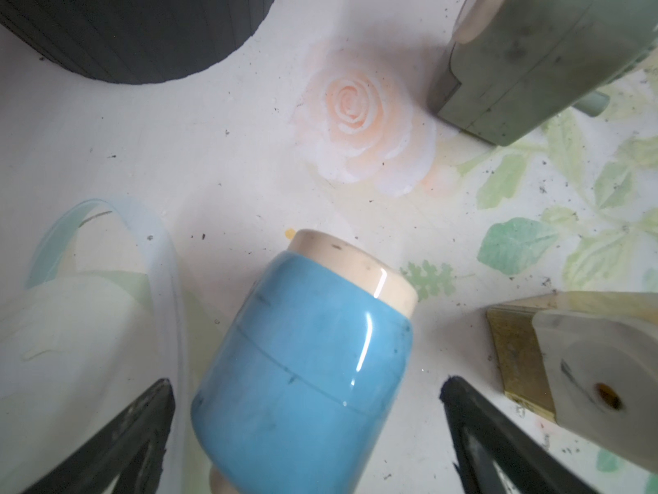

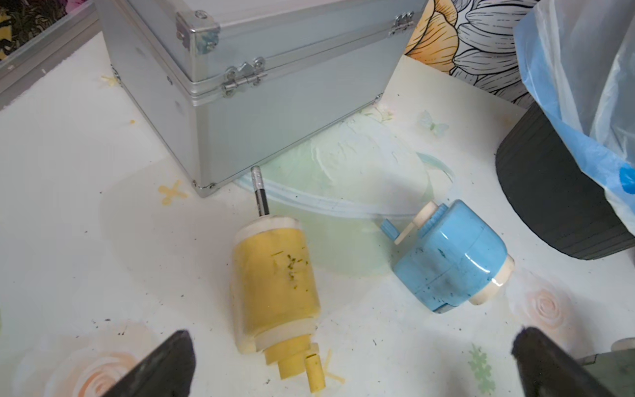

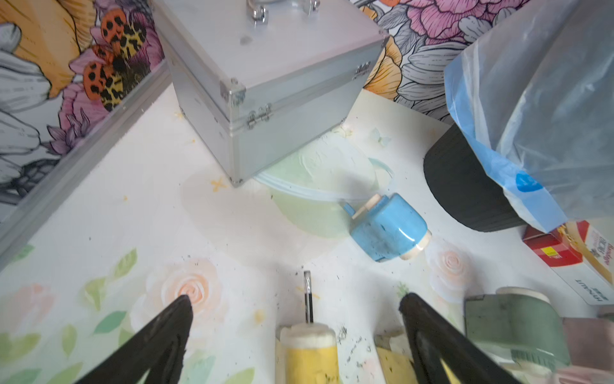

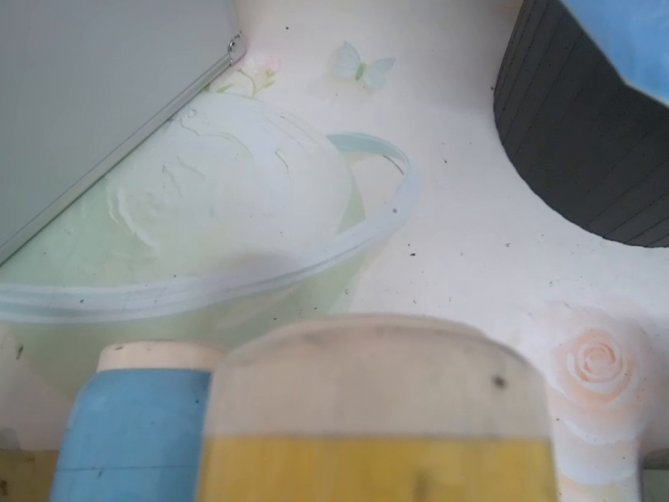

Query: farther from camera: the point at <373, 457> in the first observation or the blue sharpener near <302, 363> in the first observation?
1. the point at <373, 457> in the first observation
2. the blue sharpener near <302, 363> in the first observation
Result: 1
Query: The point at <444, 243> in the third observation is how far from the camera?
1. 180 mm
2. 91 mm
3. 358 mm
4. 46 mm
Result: 3
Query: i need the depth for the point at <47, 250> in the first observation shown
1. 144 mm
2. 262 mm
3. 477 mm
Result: 1
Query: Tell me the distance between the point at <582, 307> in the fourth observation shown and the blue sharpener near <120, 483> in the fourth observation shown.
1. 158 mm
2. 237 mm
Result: 2
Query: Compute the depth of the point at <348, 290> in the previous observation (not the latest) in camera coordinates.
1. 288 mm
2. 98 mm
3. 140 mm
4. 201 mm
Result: 1
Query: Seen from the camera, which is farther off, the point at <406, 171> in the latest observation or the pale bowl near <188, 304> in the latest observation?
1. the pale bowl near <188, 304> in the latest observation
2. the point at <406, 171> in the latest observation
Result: 2
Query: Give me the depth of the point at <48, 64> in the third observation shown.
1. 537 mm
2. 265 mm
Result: 2
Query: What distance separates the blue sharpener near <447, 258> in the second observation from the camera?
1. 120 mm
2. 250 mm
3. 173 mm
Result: 2
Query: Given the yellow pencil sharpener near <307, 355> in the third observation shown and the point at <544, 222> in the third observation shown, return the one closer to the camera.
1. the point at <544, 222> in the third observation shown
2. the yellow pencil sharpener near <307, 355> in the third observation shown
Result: 2
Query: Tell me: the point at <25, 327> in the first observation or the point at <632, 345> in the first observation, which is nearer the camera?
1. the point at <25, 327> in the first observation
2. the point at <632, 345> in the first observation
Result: 2
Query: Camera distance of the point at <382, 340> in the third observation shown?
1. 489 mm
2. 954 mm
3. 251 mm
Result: 3
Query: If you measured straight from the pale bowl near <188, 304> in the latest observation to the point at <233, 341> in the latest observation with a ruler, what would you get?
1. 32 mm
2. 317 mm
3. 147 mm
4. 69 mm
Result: 1
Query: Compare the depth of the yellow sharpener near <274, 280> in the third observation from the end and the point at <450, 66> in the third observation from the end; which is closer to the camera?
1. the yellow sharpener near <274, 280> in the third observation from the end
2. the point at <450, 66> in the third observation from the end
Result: 1
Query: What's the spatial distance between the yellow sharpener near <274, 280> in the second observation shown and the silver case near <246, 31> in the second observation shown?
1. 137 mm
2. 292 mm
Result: 1
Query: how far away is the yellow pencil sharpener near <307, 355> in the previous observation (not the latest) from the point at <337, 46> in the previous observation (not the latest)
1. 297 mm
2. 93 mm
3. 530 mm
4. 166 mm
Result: 1
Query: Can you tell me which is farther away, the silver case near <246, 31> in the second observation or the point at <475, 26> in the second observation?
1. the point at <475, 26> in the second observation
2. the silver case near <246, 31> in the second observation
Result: 1
